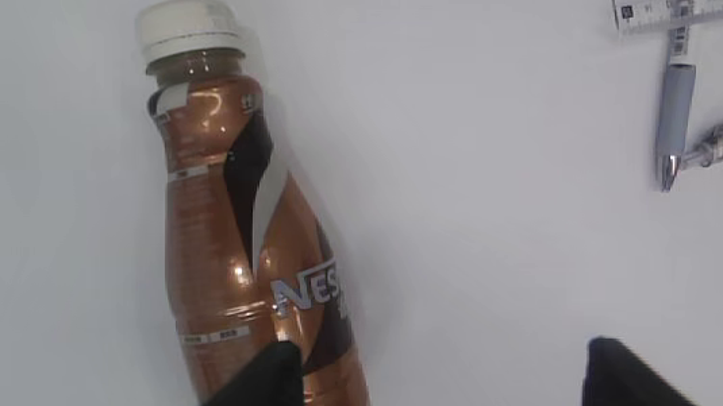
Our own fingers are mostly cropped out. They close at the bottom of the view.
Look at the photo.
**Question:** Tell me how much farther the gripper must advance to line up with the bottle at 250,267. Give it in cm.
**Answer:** Roughly 9 centimetres.

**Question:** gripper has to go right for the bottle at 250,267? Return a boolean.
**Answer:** false

